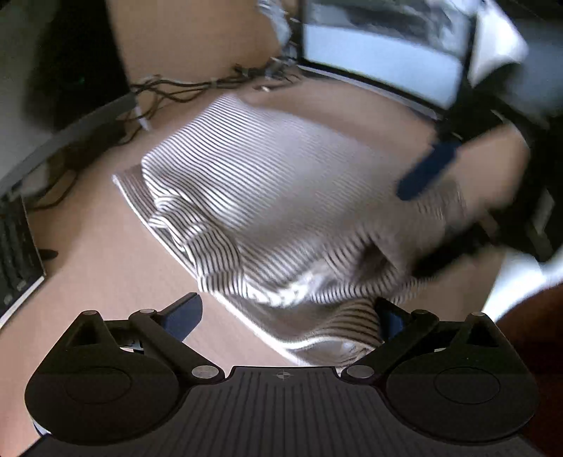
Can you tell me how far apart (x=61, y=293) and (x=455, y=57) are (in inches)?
23.08

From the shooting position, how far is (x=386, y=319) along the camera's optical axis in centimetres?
11.1

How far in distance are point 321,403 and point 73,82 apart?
33.9 cm

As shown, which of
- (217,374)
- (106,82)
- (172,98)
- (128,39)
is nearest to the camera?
(217,374)

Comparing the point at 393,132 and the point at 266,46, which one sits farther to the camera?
the point at 266,46

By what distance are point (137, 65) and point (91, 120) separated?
9.28 inches

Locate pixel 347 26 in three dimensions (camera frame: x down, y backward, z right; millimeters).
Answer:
(-397, -385, 131)

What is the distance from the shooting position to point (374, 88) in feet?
1.401

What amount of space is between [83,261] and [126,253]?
0.189ft

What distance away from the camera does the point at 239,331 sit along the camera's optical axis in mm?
178

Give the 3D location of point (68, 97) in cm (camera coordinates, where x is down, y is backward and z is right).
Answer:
(-15.1, -19.5, -23.0)

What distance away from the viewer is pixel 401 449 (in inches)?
1.36

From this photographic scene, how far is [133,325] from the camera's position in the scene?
0.266 feet

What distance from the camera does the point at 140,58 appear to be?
0.364 meters

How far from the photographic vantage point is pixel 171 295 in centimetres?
19.9

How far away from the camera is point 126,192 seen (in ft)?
0.897

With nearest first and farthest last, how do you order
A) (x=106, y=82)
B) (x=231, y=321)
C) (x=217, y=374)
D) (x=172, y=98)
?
(x=217, y=374) < (x=231, y=321) < (x=106, y=82) < (x=172, y=98)

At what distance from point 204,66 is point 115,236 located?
407mm

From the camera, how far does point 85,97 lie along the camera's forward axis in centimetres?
20.9

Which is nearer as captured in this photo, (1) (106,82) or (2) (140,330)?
(2) (140,330)

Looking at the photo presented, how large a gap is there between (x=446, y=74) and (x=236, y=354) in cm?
45.7

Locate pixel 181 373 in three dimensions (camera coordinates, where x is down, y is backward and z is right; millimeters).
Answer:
(37, -61, -26)
